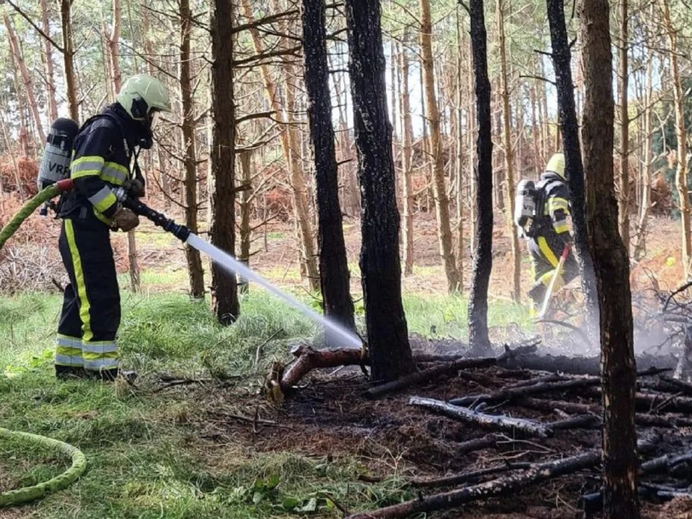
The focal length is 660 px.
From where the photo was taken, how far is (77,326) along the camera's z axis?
215 inches

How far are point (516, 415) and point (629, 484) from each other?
5.37 feet

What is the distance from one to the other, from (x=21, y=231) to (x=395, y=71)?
14.6 metres

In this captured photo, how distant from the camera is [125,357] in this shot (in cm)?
595

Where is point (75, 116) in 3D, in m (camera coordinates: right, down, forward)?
(-3.35, -1.77, 8.11)

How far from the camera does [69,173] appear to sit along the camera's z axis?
5.64 m

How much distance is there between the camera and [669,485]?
3.06 meters

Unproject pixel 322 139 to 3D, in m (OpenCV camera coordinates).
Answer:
(-0.22, -1.12, 6.20)

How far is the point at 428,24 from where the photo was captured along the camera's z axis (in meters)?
11.0

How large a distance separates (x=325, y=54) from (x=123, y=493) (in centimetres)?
423

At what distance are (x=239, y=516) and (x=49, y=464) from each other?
1.39 metres

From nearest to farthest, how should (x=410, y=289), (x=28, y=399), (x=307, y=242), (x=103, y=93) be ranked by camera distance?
(x=28, y=399) → (x=307, y=242) → (x=410, y=289) → (x=103, y=93)

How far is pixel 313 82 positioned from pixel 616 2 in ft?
20.4

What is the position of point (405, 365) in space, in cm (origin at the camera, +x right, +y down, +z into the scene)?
(45, 81, 507)

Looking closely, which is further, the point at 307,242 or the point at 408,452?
the point at 307,242

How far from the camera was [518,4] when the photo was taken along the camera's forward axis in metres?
18.1

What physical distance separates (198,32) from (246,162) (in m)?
3.83

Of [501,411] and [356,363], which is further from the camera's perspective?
[356,363]

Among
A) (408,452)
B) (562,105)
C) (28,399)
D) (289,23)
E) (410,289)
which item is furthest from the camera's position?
(410,289)

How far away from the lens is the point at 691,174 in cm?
2114

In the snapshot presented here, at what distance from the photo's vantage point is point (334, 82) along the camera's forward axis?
17810mm

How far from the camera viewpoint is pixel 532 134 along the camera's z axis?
3514cm

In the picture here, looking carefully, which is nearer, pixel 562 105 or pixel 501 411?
pixel 501 411
